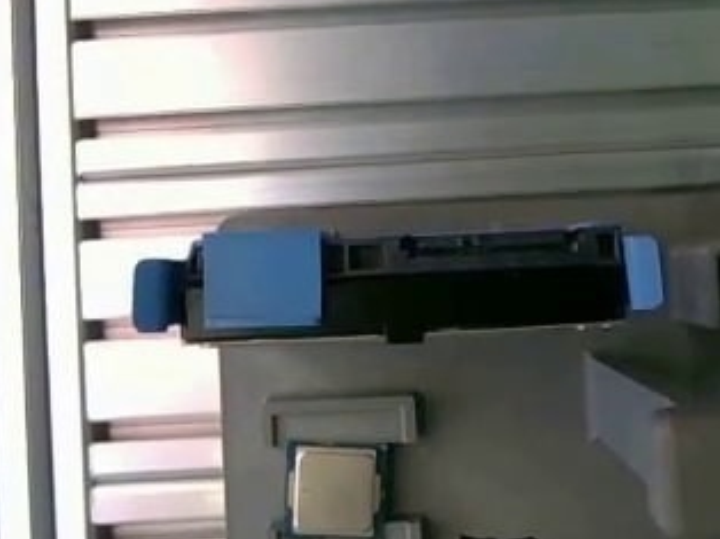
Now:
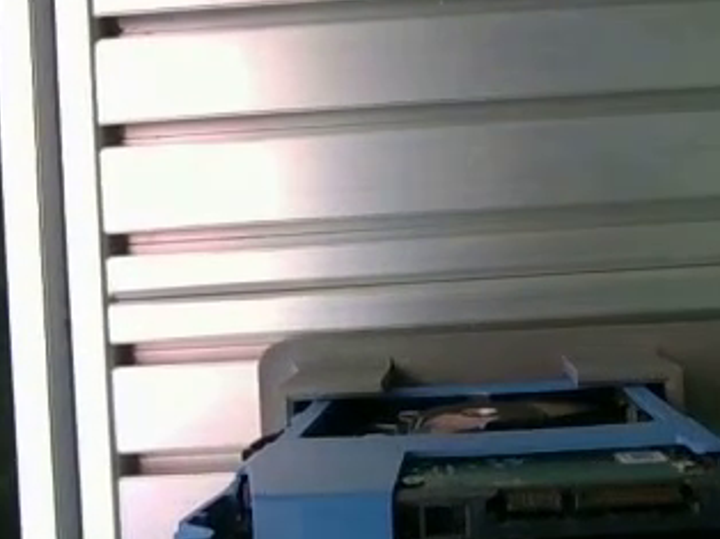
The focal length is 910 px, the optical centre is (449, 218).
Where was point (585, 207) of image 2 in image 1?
[513, 97]
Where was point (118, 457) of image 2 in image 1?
[83, 326]
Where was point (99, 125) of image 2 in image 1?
[72, 19]
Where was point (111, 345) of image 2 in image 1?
[79, 221]
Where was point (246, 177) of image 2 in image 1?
[206, 68]
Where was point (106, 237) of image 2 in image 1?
[76, 122]
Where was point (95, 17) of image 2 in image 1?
out of view
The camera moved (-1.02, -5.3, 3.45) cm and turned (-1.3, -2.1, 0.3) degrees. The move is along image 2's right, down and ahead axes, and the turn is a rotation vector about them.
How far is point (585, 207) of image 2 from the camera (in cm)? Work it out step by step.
In image 1: (513, 97)
Lens distortion: small
With the camera's turn undone = (513, 97) rotated by (1.3, 2.1, -0.3) degrees = (546, 75)
Disparity in y = 75 − 207 = -132 px
Pixels from centre = 75 − 218 = -143 px
Depth = (focal length × move down − pixels from centre × move ahead) ÷ disparity = (910 × (-5.3) − (-143) × 3.45) ÷ (-132) = (-4823 − (-493.35)) ÷ (-132) = -4329.65 ÷ (-132) = 32.8 cm
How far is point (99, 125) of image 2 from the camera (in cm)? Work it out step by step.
In image 1: (72, 19)
Lens distortion: small
With the camera's turn undone = (72, 19) rotated by (1.3, 2.1, -0.3) degrees = (108, 2)
Disparity in y = 2 − 125 = -123 px
Pixels from centre = 2 − 218 = -216 px
Depth = (focal length × move down − pixels from centre × move ahead) ÷ disparity = (910 × (-5.3) − (-216) × 3.45) ÷ (-123) = (-4823 − (-745.2)) ÷ (-123) = -4077.8 ÷ (-123) = 33.2 cm
